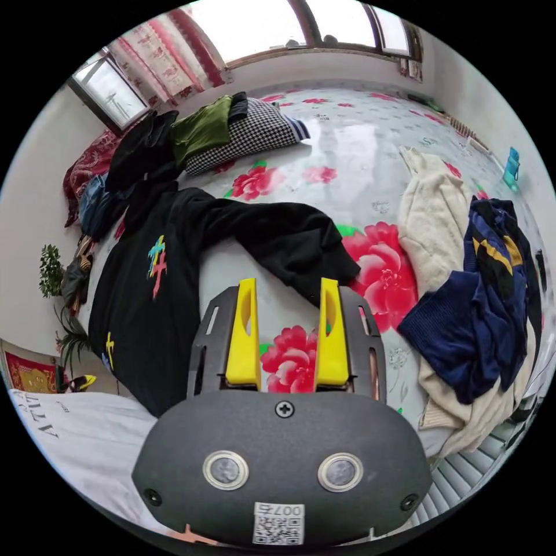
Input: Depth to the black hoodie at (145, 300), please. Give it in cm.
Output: Depth: 37cm.
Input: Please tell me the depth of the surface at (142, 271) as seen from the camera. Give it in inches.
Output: The camera is 16in from the surface at (142, 271).
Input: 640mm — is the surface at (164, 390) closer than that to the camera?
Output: yes
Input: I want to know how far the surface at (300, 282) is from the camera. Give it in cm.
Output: 27cm.
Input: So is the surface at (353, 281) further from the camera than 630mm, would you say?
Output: no
